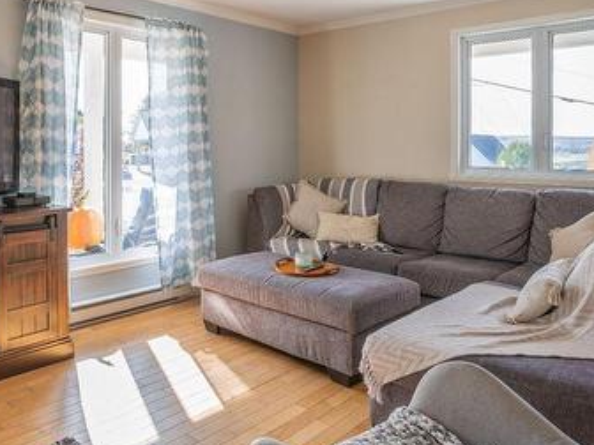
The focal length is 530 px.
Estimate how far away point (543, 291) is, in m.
2.27
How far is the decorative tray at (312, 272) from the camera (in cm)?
327.7
